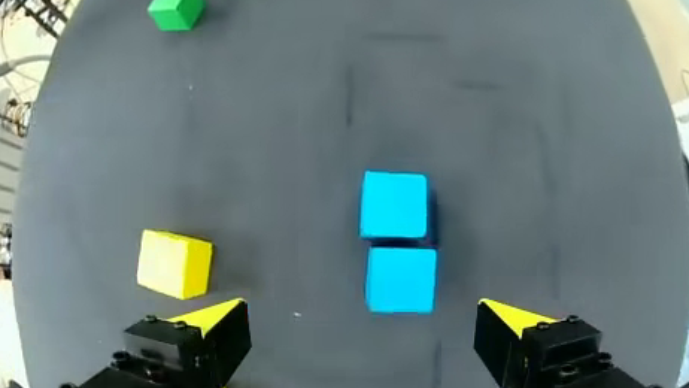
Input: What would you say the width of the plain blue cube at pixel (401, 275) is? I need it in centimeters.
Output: 3.1 cm
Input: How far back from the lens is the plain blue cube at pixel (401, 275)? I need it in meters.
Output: 0.139 m
